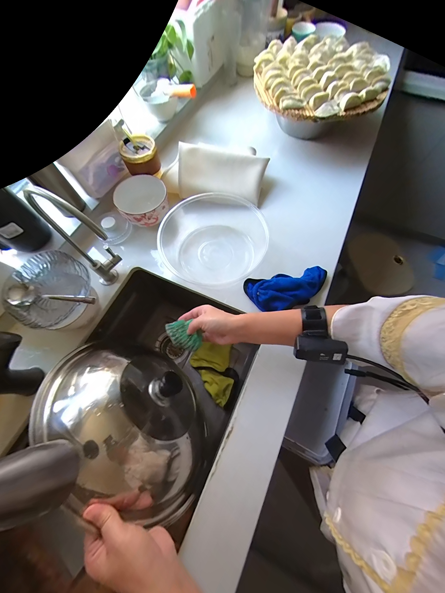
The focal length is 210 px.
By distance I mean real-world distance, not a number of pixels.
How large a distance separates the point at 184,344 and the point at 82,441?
20.2 centimetres

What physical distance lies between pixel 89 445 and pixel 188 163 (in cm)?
60.1

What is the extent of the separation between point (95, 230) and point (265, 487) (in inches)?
18.46

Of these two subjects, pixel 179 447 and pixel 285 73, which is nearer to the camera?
pixel 179 447

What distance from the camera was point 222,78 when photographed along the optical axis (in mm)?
769

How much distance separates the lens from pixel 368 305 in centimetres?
28.1

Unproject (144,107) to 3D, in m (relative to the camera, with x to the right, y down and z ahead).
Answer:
(-0.218, -0.529, 0.587)

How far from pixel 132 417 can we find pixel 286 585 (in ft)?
1.529

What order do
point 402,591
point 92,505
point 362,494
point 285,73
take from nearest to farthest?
1. point 402,591
2. point 362,494
3. point 92,505
4. point 285,73

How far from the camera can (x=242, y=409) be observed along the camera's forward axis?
1.280ft

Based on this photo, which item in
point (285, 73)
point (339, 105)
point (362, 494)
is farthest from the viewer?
point (285, 73)

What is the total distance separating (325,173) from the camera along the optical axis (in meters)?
0.717

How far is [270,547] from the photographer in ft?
1.528

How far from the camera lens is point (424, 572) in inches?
5.84

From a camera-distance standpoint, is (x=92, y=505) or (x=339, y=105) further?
(x=339, y=105)

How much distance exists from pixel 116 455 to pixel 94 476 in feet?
0.124

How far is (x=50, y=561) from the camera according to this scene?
0.359 metres

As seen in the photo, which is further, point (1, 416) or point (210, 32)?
point (210, 32)

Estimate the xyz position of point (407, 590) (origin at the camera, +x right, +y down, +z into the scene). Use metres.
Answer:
(0.135, 0.215, 0.154)

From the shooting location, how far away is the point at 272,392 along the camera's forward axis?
1.286 ft

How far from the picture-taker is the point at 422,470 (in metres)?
0.171

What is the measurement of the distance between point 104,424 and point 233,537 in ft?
0.887

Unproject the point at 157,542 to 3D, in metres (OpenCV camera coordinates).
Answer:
(-0.078, 0.294, 0.251)
